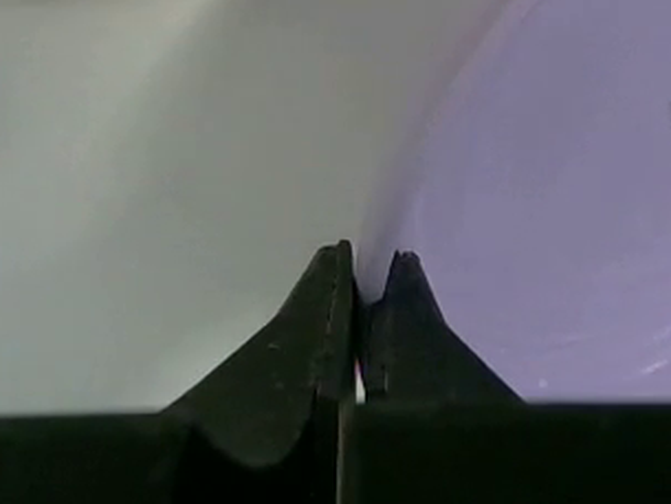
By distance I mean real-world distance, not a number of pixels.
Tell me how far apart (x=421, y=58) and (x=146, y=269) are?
9.7 cm

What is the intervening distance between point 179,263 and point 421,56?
0.09 metres

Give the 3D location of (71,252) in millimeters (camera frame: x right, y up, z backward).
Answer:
(-71, 0, -242)

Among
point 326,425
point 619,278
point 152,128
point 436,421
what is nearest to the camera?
point 436,421

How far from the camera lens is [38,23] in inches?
8.08

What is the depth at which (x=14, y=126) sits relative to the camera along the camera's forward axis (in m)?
0.22

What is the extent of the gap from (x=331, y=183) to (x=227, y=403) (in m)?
0.16

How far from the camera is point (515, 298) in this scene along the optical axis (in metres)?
0.18

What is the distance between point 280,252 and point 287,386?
16.2 cm

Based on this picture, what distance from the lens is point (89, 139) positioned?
0.22 m

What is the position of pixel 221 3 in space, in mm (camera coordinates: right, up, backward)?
(-28, 61, -208)

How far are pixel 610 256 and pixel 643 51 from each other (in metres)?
0.06

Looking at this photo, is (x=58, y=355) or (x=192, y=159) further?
(x=58, y=355)

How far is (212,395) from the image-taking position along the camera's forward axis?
0.295 feet

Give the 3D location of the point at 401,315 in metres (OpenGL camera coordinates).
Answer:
(0.009, -0.008, -0.113)

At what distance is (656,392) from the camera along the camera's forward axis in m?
0.21

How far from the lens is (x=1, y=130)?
219 millimetres

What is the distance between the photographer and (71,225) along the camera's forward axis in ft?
0.78

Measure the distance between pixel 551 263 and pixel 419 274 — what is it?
55mm

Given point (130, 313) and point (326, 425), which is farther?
point (130, 313)

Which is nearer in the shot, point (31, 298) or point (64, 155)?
point (64, 155)

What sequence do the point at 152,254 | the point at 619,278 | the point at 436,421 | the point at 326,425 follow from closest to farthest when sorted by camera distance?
the point at 436,421 < the point at 326,425 < the point at 619,278 < the point at 152,254

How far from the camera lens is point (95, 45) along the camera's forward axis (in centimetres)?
21.0
